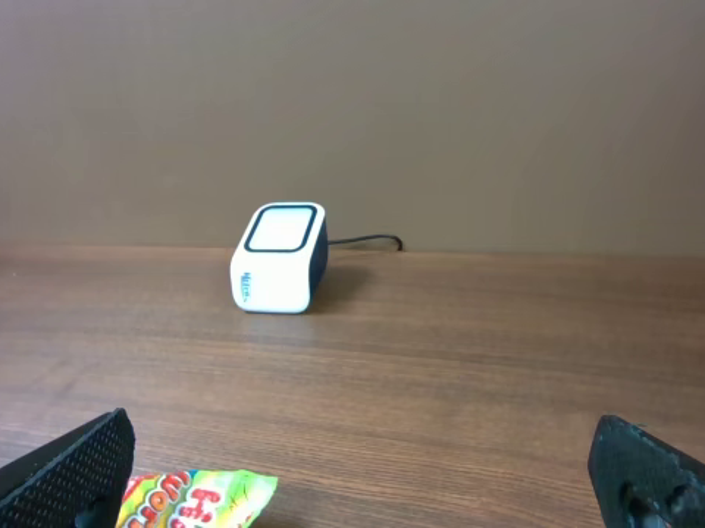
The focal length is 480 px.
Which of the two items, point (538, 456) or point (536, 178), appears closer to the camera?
point (538, 456)

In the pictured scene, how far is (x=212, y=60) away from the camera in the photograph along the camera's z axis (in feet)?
1.962

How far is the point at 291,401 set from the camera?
1.288 ft

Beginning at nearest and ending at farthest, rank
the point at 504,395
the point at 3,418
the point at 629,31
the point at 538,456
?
the point at 538,456 → the point at 504,395 → the point at 3,418 → the point at 629,31

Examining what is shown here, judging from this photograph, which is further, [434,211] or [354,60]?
[434,211]

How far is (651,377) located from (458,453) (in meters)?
0.182

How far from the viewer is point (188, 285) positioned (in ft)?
2.006

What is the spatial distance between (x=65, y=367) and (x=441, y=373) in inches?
14.18

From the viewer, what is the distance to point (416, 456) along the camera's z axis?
32.8 centimetres

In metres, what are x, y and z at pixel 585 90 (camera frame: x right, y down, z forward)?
(0.256, -0.191, 0.515)

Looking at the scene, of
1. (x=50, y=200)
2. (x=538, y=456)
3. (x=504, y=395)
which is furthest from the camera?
(x=50, y=200)

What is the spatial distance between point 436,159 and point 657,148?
24.6 centimetres

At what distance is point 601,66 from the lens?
502 mm

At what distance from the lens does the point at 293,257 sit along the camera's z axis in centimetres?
50.7

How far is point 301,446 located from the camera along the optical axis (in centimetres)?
34.6

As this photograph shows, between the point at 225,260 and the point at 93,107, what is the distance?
28.1cm

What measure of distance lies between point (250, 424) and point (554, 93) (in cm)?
46.5

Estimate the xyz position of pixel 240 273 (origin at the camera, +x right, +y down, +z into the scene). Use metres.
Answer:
(-0.120, 0.010, 0.515)

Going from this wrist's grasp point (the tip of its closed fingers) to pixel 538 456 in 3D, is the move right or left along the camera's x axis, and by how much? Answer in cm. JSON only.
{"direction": "right", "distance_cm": 12.4}

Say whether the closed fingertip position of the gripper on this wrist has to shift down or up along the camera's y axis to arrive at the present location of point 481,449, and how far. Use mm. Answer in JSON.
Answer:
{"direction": "down", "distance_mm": 95}

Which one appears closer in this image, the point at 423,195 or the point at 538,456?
the point at 538,456

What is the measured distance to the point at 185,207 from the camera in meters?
0.705

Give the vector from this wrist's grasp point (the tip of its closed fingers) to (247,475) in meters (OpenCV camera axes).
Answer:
(-0.066, 0.095, 0.196)

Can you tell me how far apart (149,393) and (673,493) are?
0.422 m

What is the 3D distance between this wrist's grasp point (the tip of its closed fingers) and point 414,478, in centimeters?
24.5

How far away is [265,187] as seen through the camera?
66.0 cm

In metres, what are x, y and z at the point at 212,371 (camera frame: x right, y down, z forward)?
(-0.128, 0.099, 0.438)
